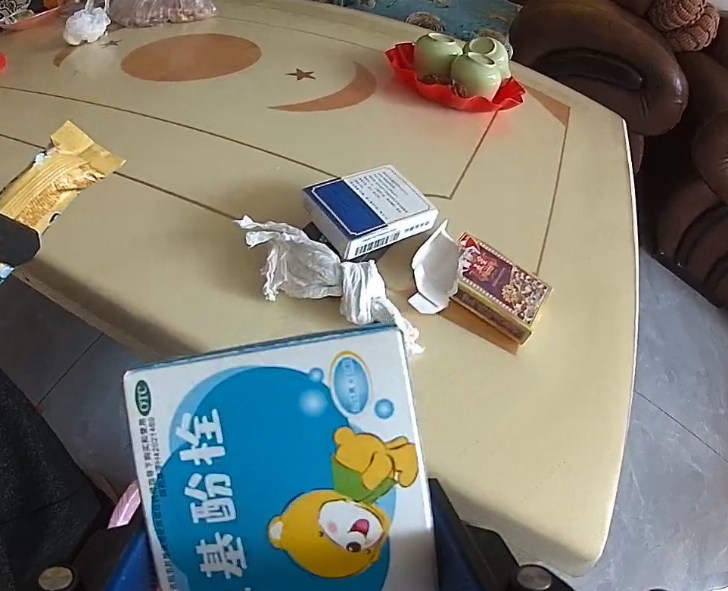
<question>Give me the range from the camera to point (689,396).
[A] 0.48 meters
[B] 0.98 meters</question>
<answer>B</answer>
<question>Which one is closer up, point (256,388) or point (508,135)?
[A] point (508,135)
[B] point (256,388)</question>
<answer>B</answer>
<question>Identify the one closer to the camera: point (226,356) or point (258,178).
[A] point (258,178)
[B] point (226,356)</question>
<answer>B</answer>
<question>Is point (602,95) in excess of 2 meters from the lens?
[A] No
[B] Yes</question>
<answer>A</answer>
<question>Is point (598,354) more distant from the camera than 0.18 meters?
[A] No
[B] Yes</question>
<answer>B</answer>
